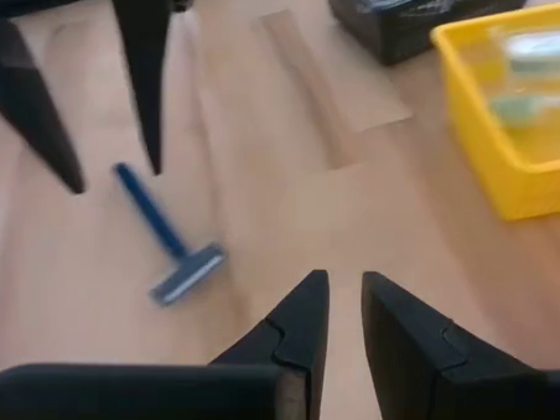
the depth at the surface at [16, 319]?
224 mm
Is the surface at [314, 62] farther from the camera than the surface at [9, 291]?
yes
quick check: the surface at [113, 237] or the surface at [113, 322] closer to cam?
the surface at [113, 322]
